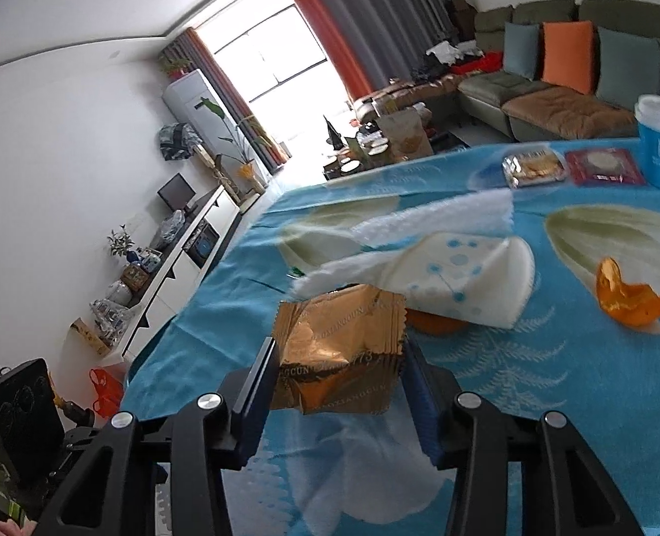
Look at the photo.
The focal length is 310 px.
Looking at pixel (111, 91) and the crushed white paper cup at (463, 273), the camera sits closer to the crushed white paper cup at (463, 273).
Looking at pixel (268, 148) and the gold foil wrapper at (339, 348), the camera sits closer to the gold foil wrapper at (339, 348).
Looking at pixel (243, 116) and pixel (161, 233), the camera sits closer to pixel (161, 233).
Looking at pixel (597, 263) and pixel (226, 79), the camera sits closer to pixel (597, 263).
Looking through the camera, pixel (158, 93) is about 2.8m away.
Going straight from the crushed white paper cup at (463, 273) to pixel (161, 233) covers 2.6m.
